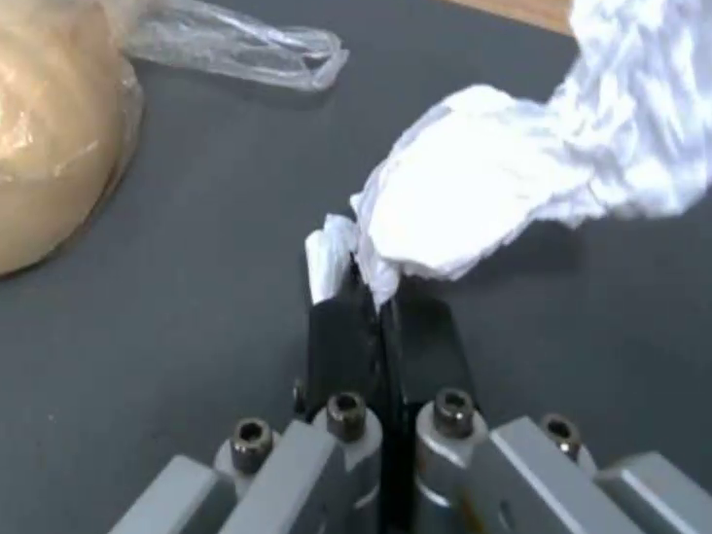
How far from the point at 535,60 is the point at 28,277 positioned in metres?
0.19

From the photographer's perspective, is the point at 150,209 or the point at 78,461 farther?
the point at 150,209

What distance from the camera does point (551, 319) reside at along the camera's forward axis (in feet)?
0.43

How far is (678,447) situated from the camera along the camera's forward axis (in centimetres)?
11.5

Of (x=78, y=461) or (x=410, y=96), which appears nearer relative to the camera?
(x=78, y=461)

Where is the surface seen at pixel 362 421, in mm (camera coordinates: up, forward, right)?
(-23, 93, 1)

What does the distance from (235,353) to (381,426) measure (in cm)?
4.2

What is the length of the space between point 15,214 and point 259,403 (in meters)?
0.08

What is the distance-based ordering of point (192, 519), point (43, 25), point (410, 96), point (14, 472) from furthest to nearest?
point (410, 96) > point (43, 25) > point (14, 472) > point (192, 519)

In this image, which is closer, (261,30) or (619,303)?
(619,303)

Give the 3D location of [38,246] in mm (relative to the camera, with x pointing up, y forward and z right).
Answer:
(4, 130, -91)

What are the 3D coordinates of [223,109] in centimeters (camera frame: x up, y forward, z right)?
(4.2, 16.9, -4.8)

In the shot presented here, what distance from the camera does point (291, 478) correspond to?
73 mm

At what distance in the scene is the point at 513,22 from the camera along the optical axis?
0.679ft

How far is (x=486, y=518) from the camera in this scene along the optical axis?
0.278 feet

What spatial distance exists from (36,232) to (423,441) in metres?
0.12

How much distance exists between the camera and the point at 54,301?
4.91 inches

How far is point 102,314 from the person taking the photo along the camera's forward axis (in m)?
0.12

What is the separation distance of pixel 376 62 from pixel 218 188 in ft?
0.25

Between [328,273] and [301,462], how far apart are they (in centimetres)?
5.7

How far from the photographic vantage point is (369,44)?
194 mm

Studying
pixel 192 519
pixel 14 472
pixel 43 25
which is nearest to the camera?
pixel 192 519

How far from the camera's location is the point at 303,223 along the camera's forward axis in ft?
0.47
